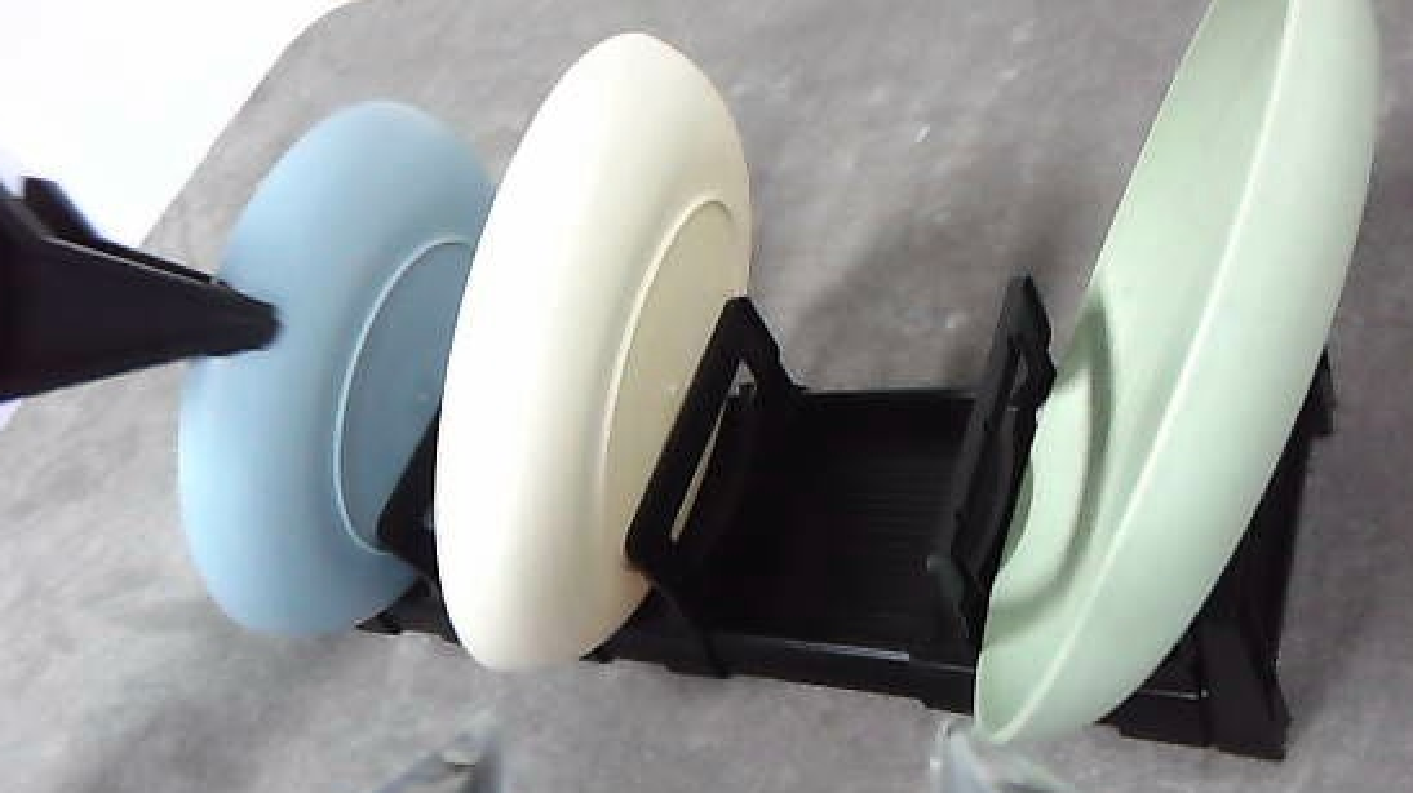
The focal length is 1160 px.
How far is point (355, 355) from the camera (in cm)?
39.4
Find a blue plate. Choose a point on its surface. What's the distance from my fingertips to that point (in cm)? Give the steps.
Where the fingertips would meet: pixel (721, 755), depth: about 13.4 cm
Blue plate: pixel (355, 236), depth: about 38.5 cm
Ahead = object depth - fingertip depth = 38.5 - 13.4 = 25.1 cm
Right of the fingertips: about -12.1 cm
Down from the fingertips: about -12.3 cm
Distance = sqrt(ahead^2 + right^2 + down^2) = sqrt(25.1^2 + (-12.1)^2 + (-12.3)^2) = 30.5 cm
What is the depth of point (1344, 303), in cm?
37.2
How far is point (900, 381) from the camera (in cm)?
44.8
